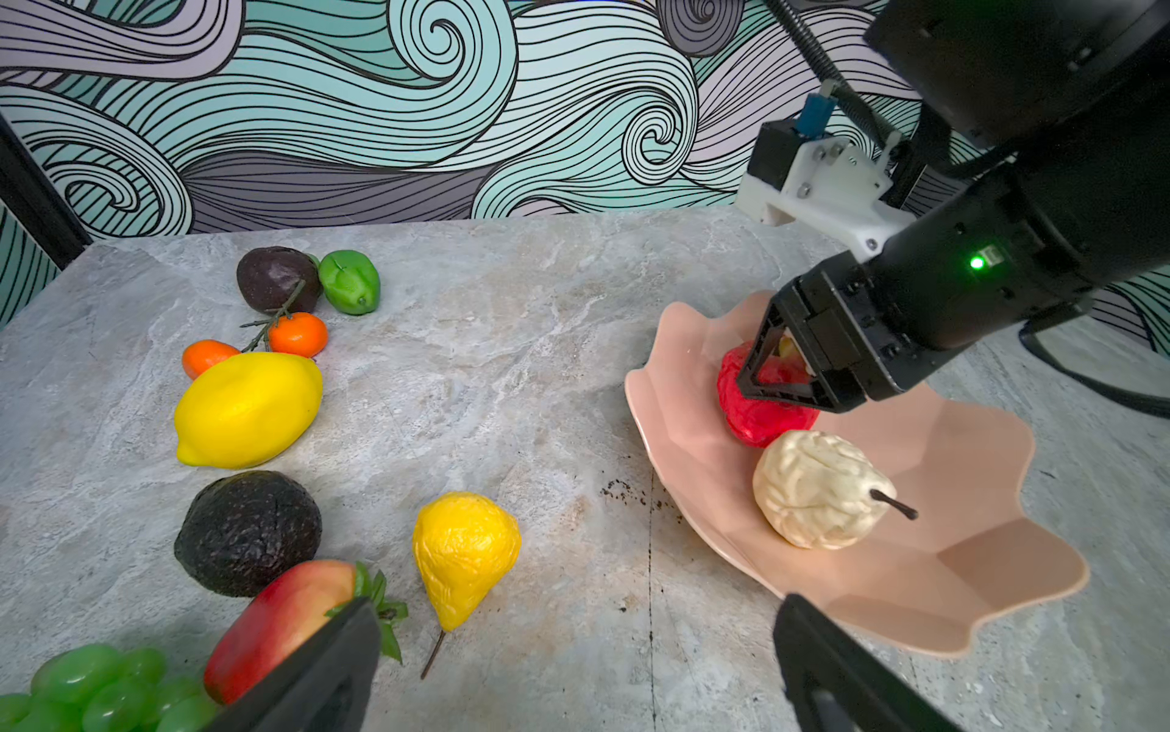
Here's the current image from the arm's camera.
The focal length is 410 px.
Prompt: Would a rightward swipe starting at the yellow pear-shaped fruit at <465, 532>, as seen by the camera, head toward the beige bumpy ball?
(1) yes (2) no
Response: (1)

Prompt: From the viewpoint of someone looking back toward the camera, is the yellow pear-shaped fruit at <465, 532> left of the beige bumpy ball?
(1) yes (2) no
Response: (2)

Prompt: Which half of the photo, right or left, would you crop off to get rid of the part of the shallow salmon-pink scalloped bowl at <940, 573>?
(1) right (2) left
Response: (1)

